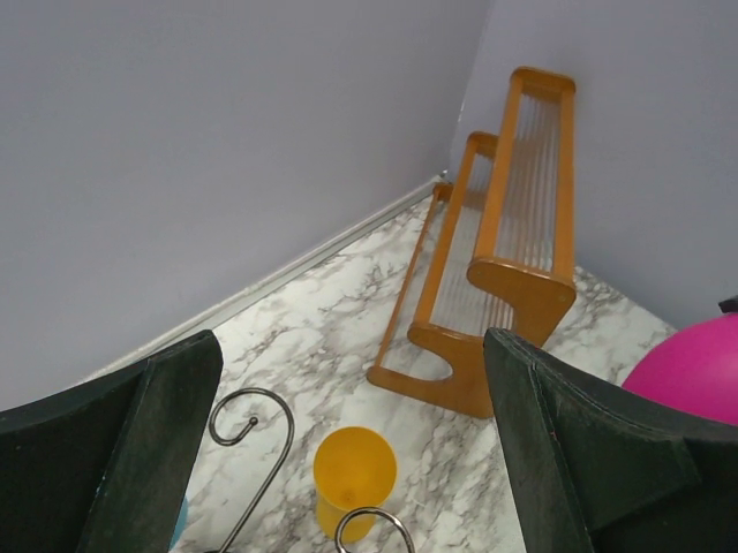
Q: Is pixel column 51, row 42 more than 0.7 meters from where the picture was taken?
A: No.
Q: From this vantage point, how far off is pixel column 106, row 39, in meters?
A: 0.42 meters.
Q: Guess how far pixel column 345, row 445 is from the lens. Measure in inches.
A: 19 inches.
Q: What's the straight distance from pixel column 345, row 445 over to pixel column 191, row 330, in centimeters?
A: 37 centimeters.
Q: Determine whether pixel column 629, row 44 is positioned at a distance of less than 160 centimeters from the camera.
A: Yes.
